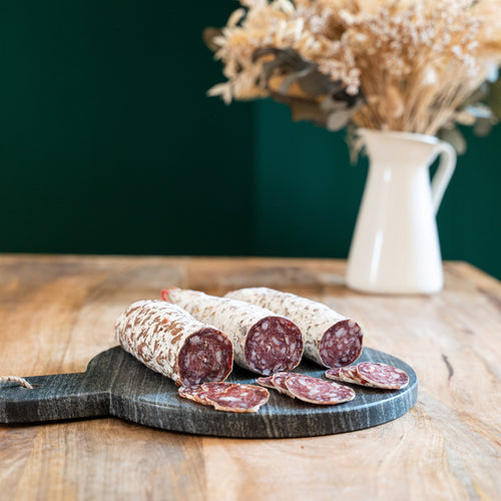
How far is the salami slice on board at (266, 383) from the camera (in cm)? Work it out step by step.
Opposite edges: (256, 382), (272, 382)
Real span ~ 1.8 cm
Span in the image = 272 - 256 = 16 px
Focal length ~ 710 px
Depth = focal length * real span / span in the image = 710 * 1.8 / 16 = 79.9 cm
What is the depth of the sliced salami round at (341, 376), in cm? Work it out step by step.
Opposite edges: (325, 375), (355, 375)
Real span ~ 3.6 cm
Span in the image = 355 - 325 = 30 px
Depth = focal length * real span / span in the image = 710 * 3.6 / 30 = 85.2 cm
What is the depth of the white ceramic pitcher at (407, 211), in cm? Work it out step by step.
Opposite edges: (408, 133), (394, 294)
Real span ~ 36.4 cm
Span in the image = sqrt((408 - 394)**2 + (294 - 133)**2) = 162 px
Depth = focal length * real span / span in the image = 710 * 36.4 / 162 = 159.5 cm
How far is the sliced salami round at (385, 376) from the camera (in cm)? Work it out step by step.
Opposite edges: (356, 372), (408, 379)
Real span ~ 6.1 cm
Span in the image = sqrt((408 - 356)**2 + (379 - 372)**2) = 52 px
Depth = focal length * real span / span in the image = 710 * 6.1 / 52 = 83.3 cm
